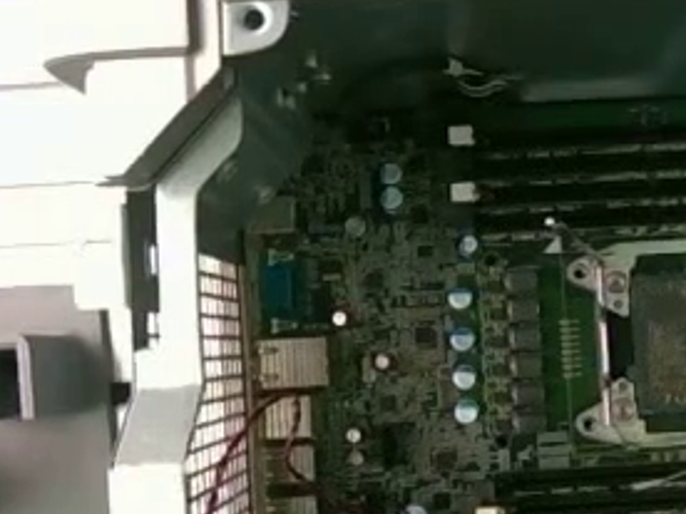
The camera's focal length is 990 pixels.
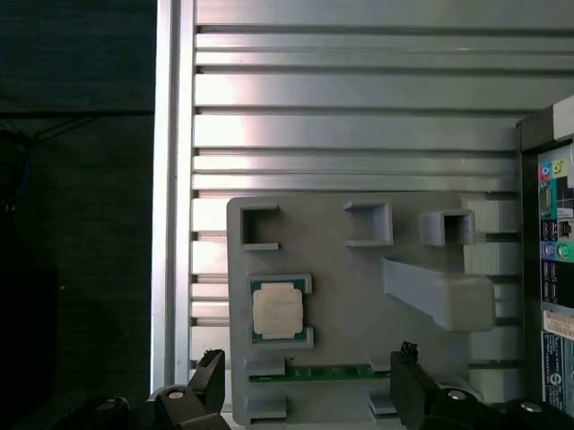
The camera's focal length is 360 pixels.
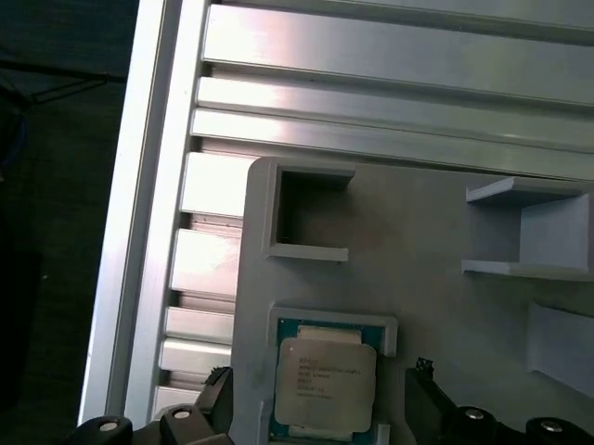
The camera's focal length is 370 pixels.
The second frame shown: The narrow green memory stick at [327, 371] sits 31.3 cm from the camera.
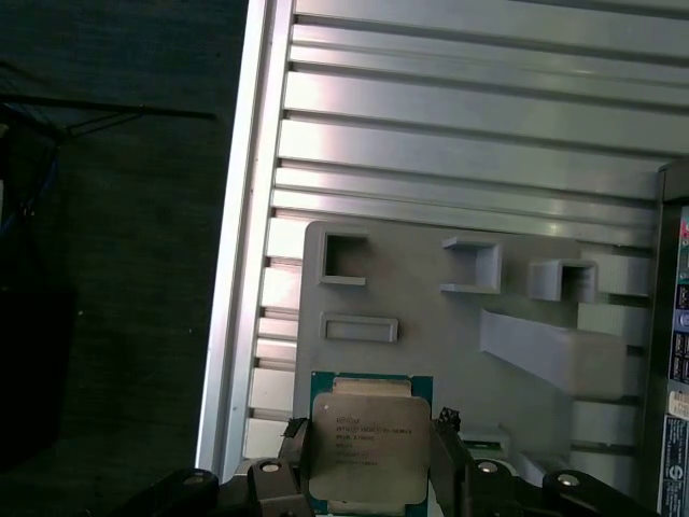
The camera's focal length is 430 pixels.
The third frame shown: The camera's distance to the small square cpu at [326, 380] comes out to 16.0 cm.
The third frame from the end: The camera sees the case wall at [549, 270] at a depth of 30.6 cm.
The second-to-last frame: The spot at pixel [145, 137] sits 18.9 cm from the camera.
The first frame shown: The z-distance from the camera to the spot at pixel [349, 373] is 36.4 cm.
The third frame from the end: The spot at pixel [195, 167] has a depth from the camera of 33.8 cm.
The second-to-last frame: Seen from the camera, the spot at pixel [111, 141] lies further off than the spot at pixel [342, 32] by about 85.6 cm.
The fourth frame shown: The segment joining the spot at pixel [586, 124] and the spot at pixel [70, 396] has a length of 133.9 cm.
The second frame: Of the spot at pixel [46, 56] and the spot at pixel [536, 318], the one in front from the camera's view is the spot at pixel [536, 318].
